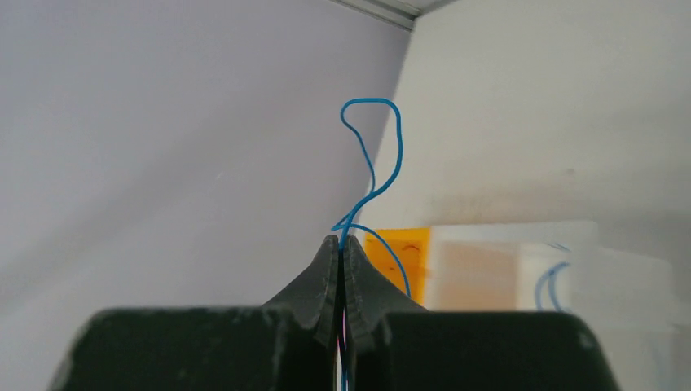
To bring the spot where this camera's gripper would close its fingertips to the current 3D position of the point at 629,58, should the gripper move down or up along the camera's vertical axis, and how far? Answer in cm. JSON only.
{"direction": "up", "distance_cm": 11.1}

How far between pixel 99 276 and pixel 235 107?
355 millimetres

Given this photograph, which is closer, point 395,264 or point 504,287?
point 504,287

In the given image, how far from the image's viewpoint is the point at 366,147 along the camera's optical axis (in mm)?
629

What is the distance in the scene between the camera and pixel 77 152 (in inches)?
20.12

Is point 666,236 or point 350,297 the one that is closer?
point 350,297

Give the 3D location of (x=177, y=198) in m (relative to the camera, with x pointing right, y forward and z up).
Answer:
(-0.274, 0.567, 0.001)

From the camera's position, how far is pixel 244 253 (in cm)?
62.2

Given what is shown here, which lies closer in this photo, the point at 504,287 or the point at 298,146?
the point at 504,287

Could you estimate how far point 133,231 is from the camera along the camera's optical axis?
1.846ft

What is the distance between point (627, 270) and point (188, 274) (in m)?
0.601

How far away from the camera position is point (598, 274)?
0.722ft

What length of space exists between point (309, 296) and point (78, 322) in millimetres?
688

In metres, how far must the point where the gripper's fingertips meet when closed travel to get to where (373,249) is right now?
0.216

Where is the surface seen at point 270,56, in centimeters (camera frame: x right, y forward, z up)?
(-11.9, 54.8, 22.2)

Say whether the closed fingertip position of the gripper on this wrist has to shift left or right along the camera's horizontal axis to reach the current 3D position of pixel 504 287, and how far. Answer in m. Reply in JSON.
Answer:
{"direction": "right", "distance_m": 0.121}

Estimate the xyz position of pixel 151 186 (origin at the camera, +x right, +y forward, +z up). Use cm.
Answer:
(-30.8, 55.2, 1.9)

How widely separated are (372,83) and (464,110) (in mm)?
250

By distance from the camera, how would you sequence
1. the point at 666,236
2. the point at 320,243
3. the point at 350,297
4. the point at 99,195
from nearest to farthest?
the point at 350,297 < the point at 666,236 < the point at 99,195 < the point at 320,243

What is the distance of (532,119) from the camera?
29.6cm

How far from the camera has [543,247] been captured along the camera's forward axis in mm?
178

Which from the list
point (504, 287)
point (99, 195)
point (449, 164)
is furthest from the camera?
point (99, 195)

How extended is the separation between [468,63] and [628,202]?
0.803 feet

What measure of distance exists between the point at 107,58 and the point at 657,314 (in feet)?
2.108

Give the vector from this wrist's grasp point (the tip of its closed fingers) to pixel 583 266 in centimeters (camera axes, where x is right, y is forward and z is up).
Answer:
(10.5, 0.3, -1.2)

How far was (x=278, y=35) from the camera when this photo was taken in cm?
54.4

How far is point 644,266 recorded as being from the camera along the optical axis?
0.198m
